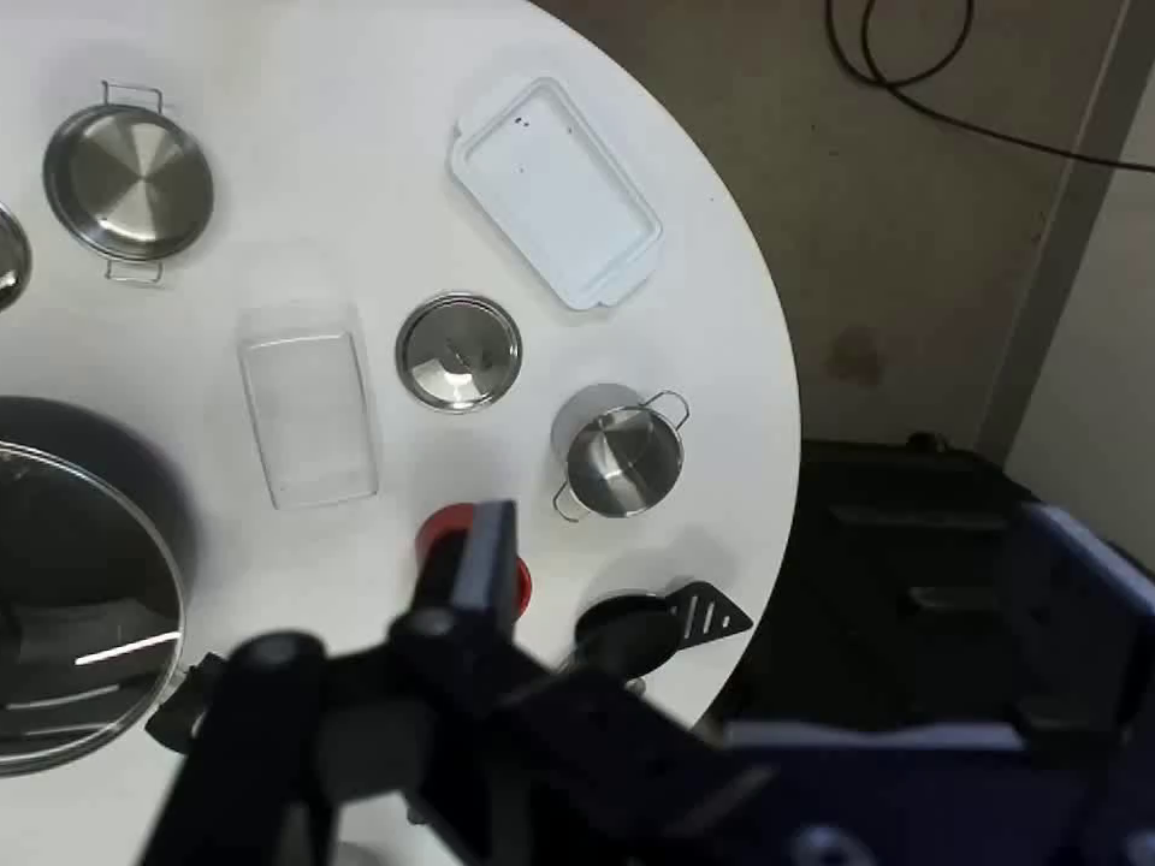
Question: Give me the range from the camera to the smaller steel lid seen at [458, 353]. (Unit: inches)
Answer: around 26.5 in

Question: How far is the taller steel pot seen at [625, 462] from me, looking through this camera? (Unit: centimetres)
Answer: around 66.7 cm

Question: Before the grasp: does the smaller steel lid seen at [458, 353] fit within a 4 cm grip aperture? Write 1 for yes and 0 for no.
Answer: 0

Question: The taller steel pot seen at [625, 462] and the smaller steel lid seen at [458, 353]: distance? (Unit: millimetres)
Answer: around 152 mm

